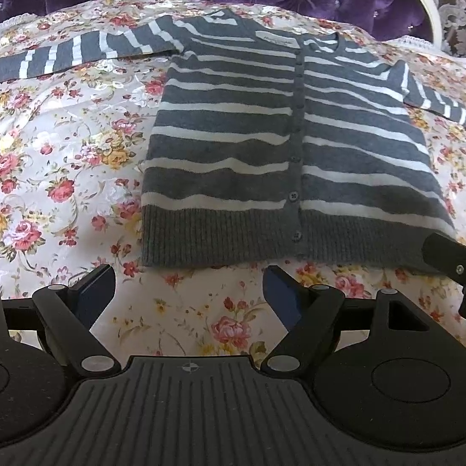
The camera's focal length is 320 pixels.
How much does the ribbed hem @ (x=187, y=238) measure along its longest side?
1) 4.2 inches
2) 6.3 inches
1)
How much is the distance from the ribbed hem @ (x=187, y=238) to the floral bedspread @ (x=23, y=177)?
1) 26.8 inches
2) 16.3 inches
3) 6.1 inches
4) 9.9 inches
3)
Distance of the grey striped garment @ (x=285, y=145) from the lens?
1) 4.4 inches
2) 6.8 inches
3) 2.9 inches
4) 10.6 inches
4)
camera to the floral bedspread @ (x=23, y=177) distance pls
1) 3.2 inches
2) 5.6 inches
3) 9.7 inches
3)
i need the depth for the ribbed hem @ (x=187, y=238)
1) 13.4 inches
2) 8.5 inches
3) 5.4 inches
2)
